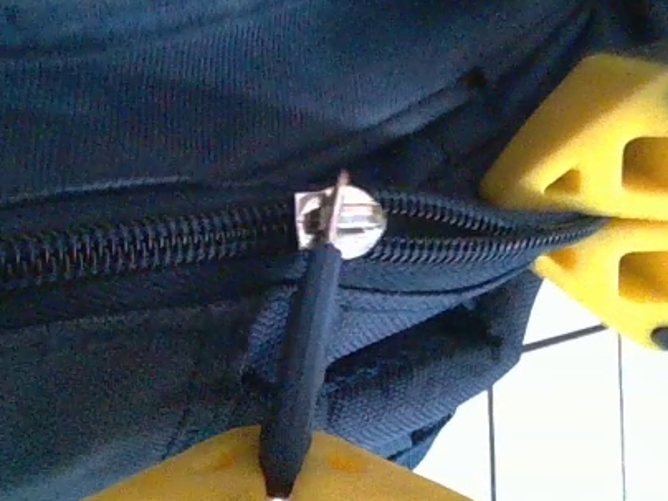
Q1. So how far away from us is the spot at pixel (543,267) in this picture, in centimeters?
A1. Estimated at 12.9 cm.

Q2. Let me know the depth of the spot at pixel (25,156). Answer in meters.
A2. Approximately 0.095 m.

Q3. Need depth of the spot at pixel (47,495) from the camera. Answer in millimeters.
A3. About 91 mm.

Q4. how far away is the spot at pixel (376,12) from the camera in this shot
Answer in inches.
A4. Estimated at 4.9 in.

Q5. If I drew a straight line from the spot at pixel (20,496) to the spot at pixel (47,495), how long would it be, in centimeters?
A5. Straight line: 0.4 cm.

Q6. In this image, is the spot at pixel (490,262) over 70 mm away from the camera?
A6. yes

